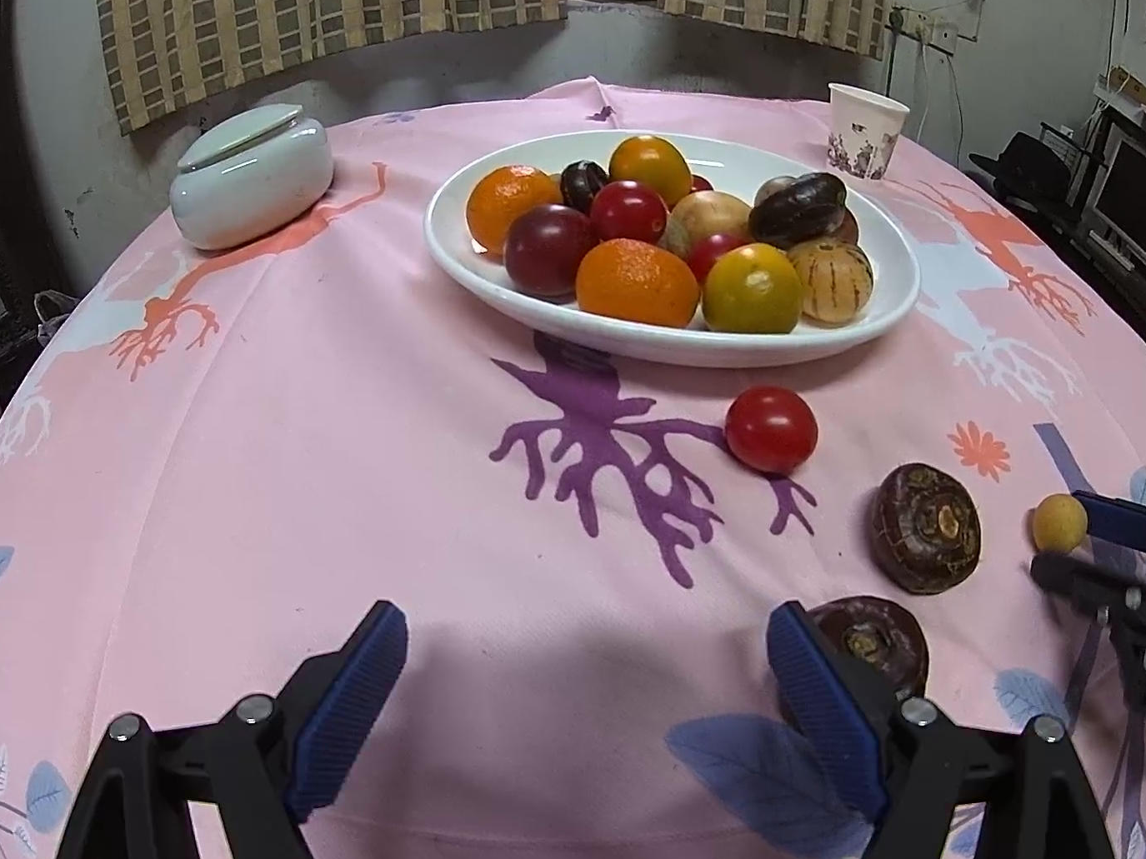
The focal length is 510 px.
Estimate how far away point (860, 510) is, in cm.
15.7
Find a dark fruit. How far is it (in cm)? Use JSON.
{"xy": [550, 239], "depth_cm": 19.0}
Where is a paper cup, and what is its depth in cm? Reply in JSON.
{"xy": [865, 122], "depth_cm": 29.5}
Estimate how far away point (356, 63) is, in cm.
66.7
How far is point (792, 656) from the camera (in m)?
0.101
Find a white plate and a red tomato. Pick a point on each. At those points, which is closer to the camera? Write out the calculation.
White plate: pixel (735, 167), depth: about 29.9 cm
Red tomato: pixel (768, 423), depth: about 15.3 cm
Compare the depths: 15.3 < 29.9
Closer: red tomato
